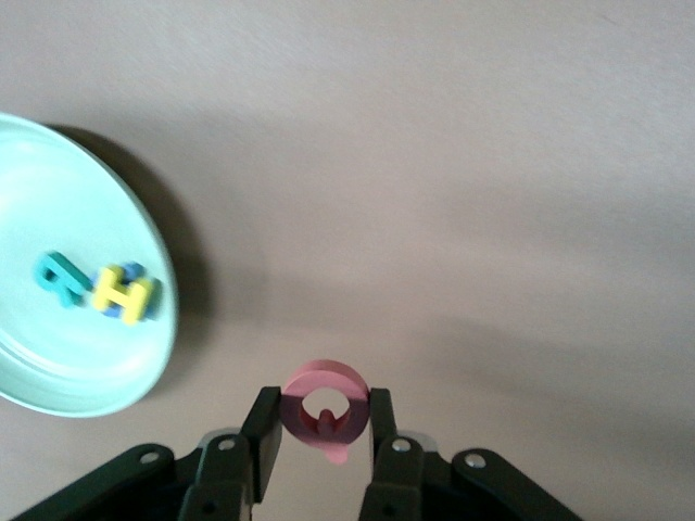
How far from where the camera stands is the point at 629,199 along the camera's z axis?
0.21 metres

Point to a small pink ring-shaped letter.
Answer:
[324,399]

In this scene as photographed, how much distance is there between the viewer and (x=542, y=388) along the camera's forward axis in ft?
0.82

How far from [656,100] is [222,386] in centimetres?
29.9

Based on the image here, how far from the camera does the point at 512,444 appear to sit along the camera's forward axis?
10.49 inches

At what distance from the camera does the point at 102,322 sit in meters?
0.29

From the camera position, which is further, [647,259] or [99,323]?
[99,323]

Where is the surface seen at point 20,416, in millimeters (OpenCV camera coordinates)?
(-267, 122, 337)

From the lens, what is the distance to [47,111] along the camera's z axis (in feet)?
0.82

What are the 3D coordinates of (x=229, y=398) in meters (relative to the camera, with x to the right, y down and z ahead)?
(-0.085, 0.093, 0.293)

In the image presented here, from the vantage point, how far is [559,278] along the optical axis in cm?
22.9

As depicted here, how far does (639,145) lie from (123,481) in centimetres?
24.6

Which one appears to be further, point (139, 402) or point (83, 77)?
point (139, 402)

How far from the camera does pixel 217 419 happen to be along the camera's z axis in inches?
11.81

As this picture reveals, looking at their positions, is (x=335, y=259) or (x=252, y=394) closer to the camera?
(x=335, y=259)

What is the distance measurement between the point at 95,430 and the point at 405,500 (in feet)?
1.08

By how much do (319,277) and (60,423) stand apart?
0.26m

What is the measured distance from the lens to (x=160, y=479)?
10.5 centimetres
